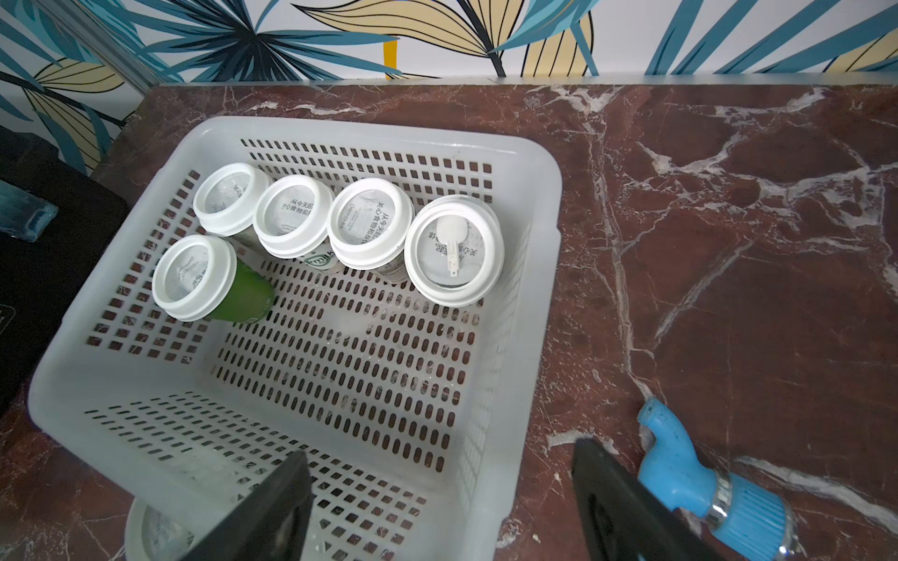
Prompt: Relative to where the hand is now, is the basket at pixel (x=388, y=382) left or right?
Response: left

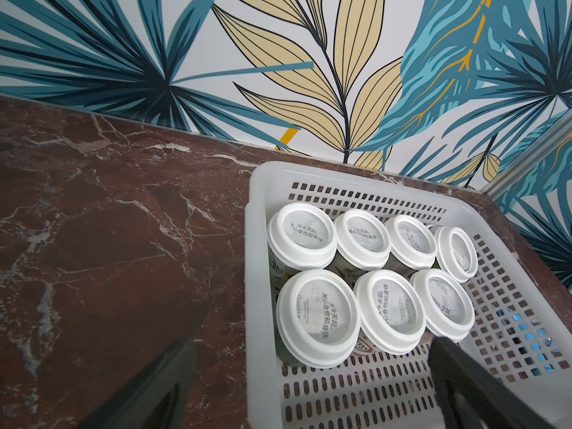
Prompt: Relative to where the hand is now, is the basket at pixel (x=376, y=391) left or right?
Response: right

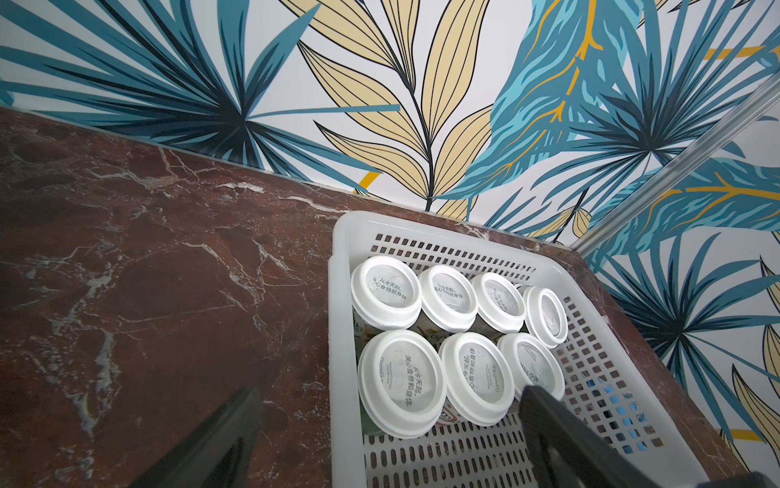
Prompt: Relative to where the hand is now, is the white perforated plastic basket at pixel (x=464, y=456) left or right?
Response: right

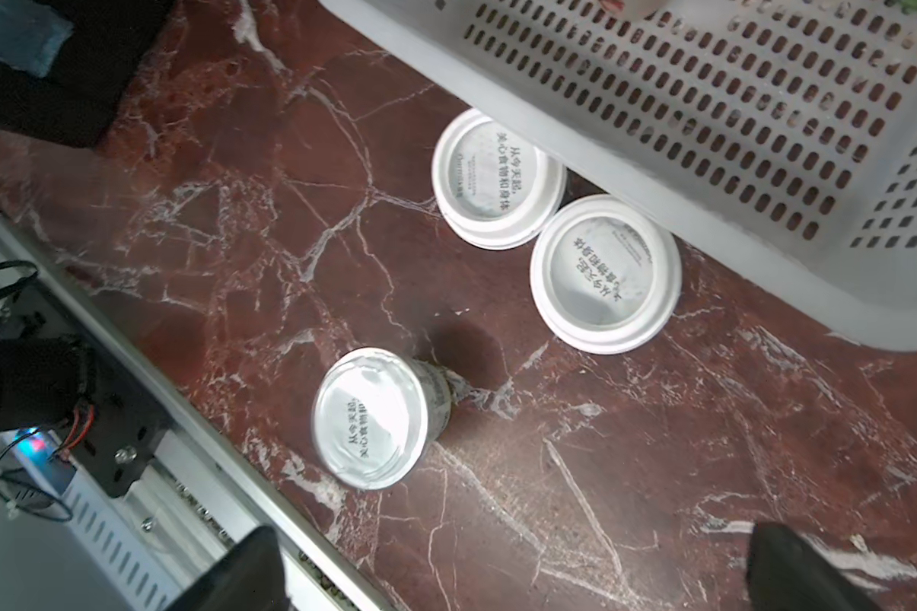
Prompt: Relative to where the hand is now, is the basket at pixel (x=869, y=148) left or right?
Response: right

